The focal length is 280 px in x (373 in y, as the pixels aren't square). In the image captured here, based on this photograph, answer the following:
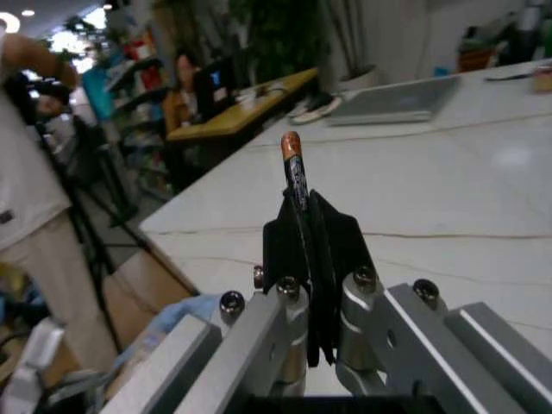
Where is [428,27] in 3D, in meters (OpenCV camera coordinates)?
(1.209, -1.066, 2.164)

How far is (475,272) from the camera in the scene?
0.306 m

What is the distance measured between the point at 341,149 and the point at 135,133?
389.8cm

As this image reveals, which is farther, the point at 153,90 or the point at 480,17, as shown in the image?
the point at 153,90

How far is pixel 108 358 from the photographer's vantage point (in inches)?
50.66

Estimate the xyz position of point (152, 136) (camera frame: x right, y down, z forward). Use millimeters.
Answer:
(-1450, -638, 3291)

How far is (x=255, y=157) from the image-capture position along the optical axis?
89.7 centimetres

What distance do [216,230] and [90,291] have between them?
963 mm

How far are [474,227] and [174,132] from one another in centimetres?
220.6

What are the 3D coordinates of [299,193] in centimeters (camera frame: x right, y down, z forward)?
(1.2, -0.5, 13.2)

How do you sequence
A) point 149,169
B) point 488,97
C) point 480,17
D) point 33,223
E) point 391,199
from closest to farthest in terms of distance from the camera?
1. point 391,199
2. point 488,97
3. point 33,223
4. point 480,17
5. point 149,169

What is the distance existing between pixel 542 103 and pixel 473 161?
180 millimetres

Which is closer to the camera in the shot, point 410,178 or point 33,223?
point 410,178

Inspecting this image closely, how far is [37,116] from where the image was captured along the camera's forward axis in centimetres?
107.3

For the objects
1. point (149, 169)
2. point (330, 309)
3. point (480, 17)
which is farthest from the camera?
point (149, 169)

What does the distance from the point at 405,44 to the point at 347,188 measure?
2.263 m

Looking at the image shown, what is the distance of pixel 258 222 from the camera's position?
1.907ft

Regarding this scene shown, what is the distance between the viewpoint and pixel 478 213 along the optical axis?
366 mm

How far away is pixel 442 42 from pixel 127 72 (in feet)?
10.001

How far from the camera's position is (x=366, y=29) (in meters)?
2.527

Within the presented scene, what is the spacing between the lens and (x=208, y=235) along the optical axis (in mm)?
632

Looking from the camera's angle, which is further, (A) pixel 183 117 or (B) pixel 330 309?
(A) pixel 183 117

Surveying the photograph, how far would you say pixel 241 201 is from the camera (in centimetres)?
69.6
